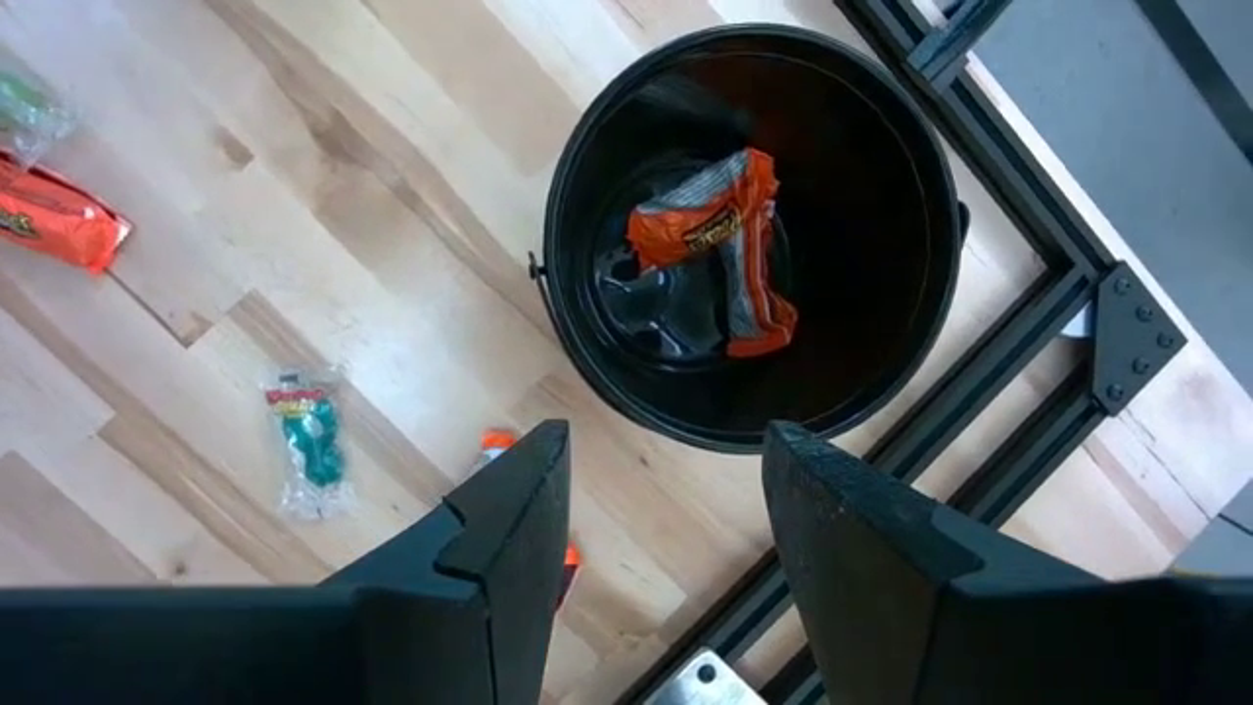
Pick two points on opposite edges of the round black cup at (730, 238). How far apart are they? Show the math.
Actual size ≈ 14.5 cm
Edges: (545, 238), (960, 238)
Size in pixels = 960 - 545 = 415 px
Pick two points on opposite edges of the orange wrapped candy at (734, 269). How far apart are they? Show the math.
Actual size ≈ 9.1 cm
Edges: (689, 179), (774, 349)
Size in pixels = √((774 - 689)² + (349 - 179)²) = 190 px
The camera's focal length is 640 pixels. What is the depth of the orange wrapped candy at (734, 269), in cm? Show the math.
Depth = focal length × actual size / size in pixels = 640 × 9.1 / 190 = 30.7 cm
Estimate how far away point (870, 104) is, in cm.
23.0
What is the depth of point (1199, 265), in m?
1.312
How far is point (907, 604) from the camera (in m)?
0.066
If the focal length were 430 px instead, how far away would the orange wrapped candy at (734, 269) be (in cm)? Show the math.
Depth = focal length × actual size / size in pixels = 430 × 9.1 / 190 = 20.6 cm
